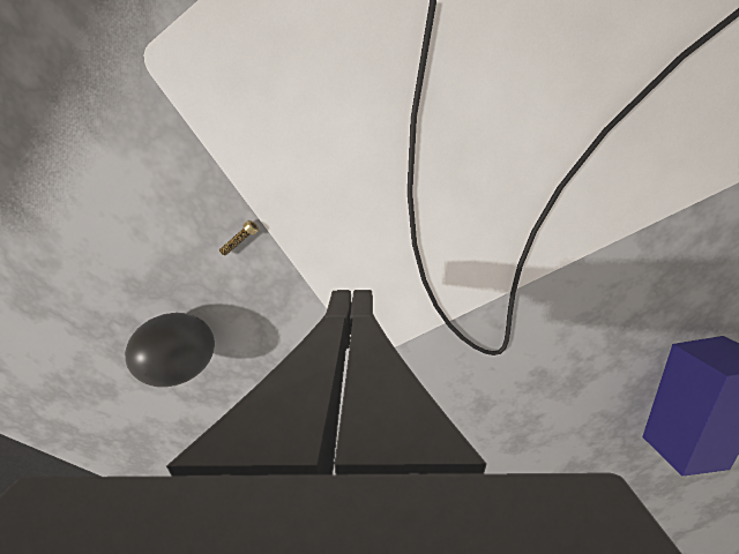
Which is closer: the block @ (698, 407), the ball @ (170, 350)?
The ball.

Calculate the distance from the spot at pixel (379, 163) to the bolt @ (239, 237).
~10.2cm.

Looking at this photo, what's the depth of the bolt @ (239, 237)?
~17.5cm.

